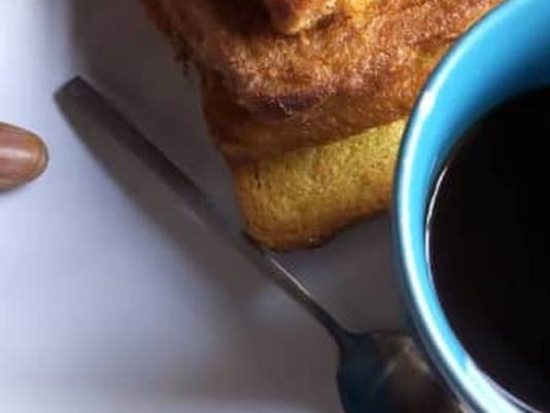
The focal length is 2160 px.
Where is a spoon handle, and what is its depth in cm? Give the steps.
Pixel: (191, 195)
Edges: (65, 83), (349, 339)
Apparent span = sqrt((349 - 65)^2 + (339 - 83)^2) = 382 px
Physical span ≈ 9.2 cm
Depth = focal length * physical span / apparent span = 2160 * 9.2 / 382 = 52.0 cm
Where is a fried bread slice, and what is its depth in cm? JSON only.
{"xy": [338, 44], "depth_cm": 50.4}
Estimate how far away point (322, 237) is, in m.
0.520
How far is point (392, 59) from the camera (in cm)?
50.9
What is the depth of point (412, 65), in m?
0.514
